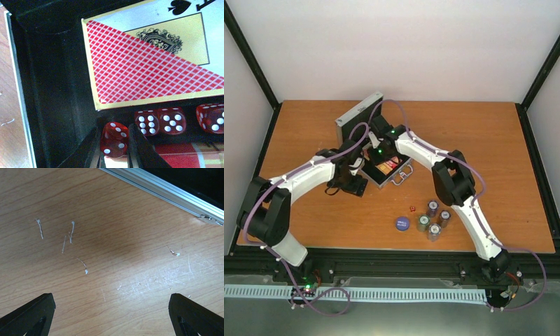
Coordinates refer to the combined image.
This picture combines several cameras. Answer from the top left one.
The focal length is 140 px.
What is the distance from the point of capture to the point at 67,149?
0.392 feet

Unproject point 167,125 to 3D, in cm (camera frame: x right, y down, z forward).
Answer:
(3.6, 2.7, 8.9)

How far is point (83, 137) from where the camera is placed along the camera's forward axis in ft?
0.396

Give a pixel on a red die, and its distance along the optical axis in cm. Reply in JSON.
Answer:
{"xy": [113, 136], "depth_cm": 8.9}

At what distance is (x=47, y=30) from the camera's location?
0.112 meters

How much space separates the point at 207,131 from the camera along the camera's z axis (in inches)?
3.34

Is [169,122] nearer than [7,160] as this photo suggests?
Yes

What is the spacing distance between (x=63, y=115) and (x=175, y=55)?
98 mm

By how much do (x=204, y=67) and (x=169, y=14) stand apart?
0.036 m

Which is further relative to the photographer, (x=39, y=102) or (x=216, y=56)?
(x=39, y=102)

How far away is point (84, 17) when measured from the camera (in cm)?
9.3

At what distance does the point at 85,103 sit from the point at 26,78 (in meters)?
0.049

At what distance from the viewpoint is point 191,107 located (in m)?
0.093

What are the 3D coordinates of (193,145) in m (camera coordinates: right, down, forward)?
(0.052, 0.039, 0.086)

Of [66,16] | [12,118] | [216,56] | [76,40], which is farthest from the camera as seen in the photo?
[12,118]

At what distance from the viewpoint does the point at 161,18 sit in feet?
0.259

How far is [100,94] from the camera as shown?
9.1cm

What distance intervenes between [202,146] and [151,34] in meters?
0.075
